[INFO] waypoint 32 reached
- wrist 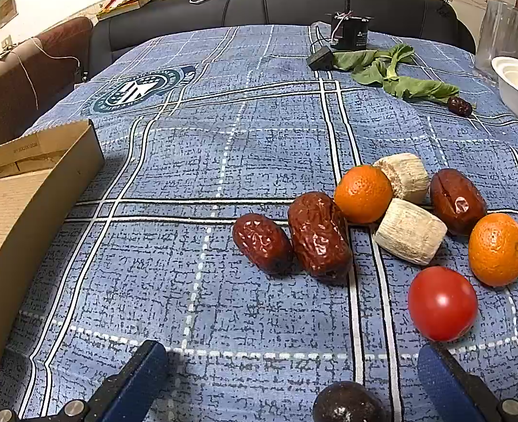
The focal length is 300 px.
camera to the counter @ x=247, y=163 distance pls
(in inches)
approximately 7.4 inches

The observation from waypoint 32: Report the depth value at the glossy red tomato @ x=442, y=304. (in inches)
approximately 3.4 inches

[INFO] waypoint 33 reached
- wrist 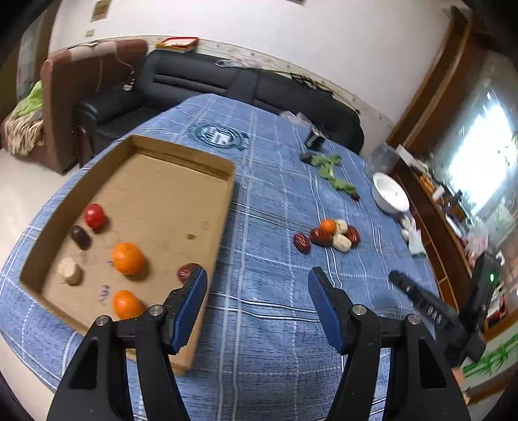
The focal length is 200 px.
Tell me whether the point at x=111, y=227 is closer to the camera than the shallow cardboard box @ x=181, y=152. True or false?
true

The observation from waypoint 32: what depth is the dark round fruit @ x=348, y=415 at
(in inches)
approximately 2.7 inches

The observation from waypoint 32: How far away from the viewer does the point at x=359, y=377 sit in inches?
approximately 3.6 inches

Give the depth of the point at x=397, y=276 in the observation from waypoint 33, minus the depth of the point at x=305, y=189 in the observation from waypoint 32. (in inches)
1.3 inches

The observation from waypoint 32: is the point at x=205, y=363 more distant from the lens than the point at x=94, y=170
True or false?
false

